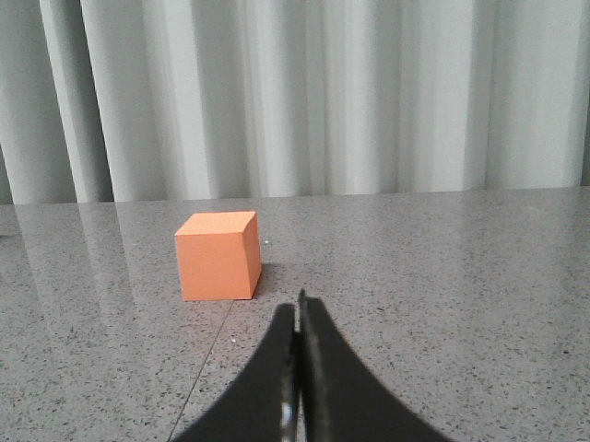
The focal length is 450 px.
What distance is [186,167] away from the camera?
2.412 ft

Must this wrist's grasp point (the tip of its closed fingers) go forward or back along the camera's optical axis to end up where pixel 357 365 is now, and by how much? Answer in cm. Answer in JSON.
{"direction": "back", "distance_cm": 3.4}

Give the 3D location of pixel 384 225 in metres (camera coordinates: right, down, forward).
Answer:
(0.114, 0.018, 0.557)

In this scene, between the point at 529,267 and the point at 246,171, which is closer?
the point at 529,267

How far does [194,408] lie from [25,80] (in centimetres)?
66.6

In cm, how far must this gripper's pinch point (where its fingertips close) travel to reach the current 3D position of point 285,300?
27.6

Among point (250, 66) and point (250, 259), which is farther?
point (250, 66)

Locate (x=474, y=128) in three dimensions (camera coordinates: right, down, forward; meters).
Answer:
(0.272, -0.122, 0.682)

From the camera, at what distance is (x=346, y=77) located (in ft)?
2.21

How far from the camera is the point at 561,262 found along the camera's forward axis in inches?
16.77

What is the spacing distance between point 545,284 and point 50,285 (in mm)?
451

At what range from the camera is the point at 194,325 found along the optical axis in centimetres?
35.6

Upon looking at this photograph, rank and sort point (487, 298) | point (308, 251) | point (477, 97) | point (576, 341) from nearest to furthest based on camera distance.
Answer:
point (576, 341)
point (487, 298)
point (308, 251)
point (477, 97)

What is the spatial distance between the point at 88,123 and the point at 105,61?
0.11m

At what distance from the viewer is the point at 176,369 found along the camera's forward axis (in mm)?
302

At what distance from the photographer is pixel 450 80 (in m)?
0.66

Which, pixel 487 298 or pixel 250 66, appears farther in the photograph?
pixel 250 66

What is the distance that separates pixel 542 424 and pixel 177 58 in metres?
0.63

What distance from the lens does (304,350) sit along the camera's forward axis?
0.09 meters

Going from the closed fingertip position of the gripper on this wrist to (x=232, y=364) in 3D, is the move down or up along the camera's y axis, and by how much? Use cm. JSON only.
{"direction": "down", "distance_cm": 7.1}

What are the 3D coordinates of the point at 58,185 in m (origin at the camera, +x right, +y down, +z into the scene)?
(-0.398, -0.042, 0.781)

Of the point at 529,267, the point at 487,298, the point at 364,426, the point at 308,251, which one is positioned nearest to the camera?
the point at 364,426

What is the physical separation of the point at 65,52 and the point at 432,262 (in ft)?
2.01

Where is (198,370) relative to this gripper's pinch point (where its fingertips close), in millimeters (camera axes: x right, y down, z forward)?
(-64, 74, 184)

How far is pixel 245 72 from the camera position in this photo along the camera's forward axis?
704 mm

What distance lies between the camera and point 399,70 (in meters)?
0.68

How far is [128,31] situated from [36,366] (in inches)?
21.02
